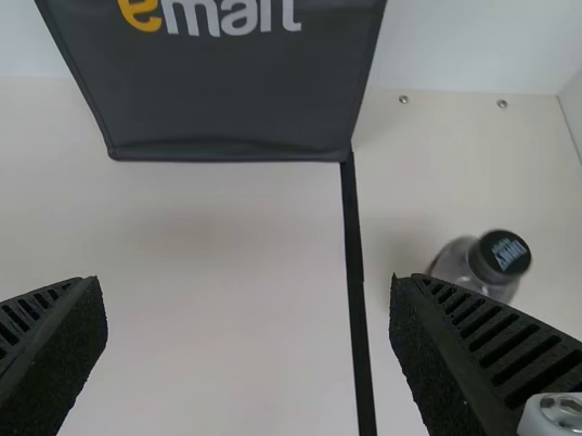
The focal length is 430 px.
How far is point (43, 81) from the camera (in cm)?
57.3
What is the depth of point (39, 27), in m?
0.508
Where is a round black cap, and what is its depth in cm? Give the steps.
Position in the image: (500, 257)
Edge pixels: (479, 278), (520, 237)
Span in the image = √((520 - 479)² + (278 - 237)²) = 58 px
Physical span ≈ 4.3 cm
Distance from the camera = focal length × physical span / span in the image = 430 × 4.3 / 58 = 31.9 cm
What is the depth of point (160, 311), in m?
0.447
